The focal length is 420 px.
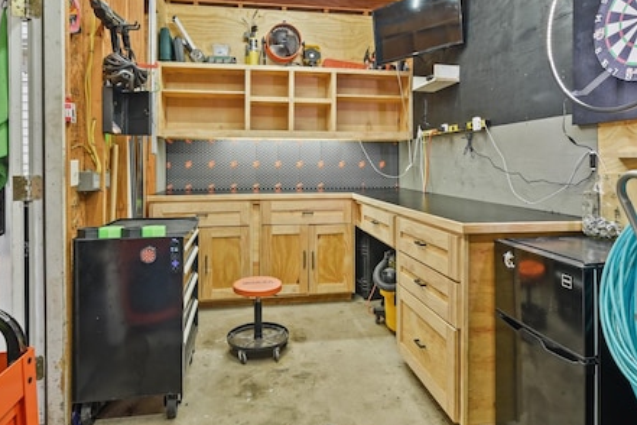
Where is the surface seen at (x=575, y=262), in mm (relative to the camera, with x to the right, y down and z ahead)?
(863, 162, 1426)

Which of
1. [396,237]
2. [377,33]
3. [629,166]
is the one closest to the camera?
[629,166]

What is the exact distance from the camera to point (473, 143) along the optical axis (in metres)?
3.06

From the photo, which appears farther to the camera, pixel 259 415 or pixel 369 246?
pixel 369 246

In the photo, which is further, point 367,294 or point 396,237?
point 367,294

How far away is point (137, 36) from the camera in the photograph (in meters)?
3.13

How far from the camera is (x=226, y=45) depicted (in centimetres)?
420

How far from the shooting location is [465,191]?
316 centimetres

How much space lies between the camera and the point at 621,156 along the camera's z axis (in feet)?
5.96

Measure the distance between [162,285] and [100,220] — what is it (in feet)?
2.23

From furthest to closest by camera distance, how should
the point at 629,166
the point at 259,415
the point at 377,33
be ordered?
1. the point at 377,33
2. the point at 259,415
3. the point at 629,166

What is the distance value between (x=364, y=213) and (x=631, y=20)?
2158 millimetres

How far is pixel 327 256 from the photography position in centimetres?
387

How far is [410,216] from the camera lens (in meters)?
2.38

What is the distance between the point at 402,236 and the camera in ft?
8.40

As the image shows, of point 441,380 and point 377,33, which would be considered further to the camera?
point 377,33

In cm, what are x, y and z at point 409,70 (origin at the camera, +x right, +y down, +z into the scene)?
(93, -145, 414)

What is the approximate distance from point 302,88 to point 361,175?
113cm

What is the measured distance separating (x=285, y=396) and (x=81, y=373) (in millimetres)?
1036

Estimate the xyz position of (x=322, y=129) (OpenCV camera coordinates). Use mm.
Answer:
(46, -887, 4350)

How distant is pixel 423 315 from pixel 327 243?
5.55 feet

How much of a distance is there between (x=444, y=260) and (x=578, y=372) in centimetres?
71

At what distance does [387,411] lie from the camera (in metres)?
2.26
